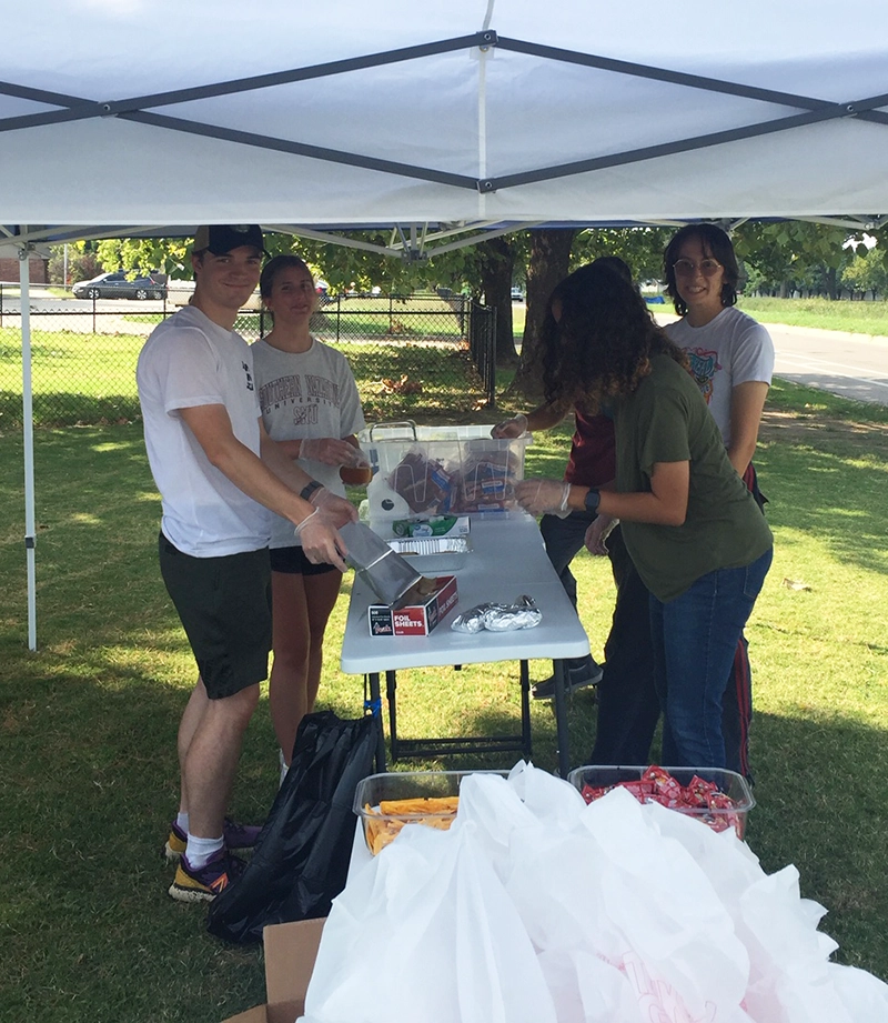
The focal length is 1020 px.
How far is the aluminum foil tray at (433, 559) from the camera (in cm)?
295.7
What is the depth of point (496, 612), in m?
2.281
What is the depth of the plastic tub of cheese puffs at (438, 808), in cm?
166.4
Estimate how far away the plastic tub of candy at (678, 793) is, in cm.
166.2
